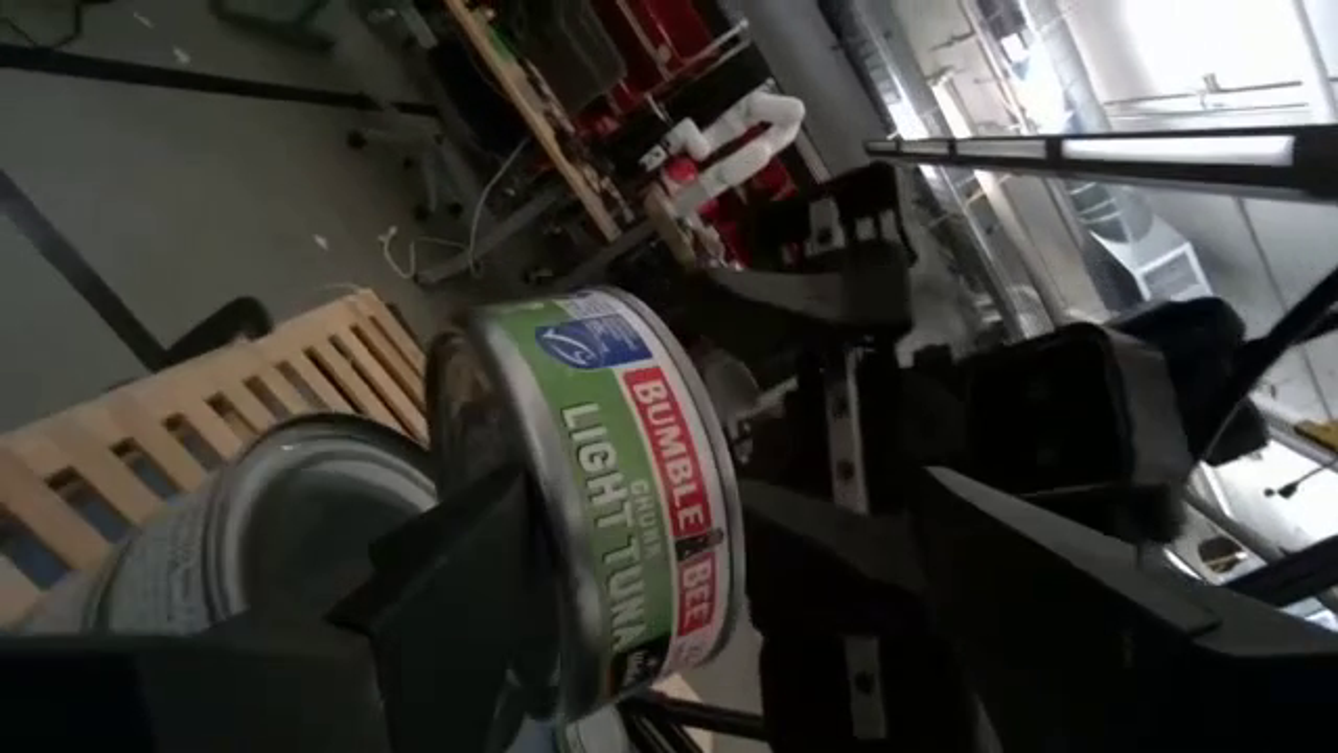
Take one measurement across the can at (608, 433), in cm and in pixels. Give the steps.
Real size ~ 7.0 cm
Endpoints: (576, 293), (666, 676)
Size in pixels = sqrt((666 - 576)**2 + (676 - 293)**2) = 393 px
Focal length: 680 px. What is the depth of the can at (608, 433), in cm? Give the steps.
Depth = focal length * real size / size in pixels = 680 * 7.0 / 393 = 12.1 cm
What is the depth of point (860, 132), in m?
4.70
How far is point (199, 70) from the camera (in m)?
2.23
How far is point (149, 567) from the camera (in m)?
0.12
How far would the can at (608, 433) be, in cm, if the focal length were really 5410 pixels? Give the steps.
Depth = focal length * real size / size in pixels = 5410 * 7.0 / 393 = 96.4 cm
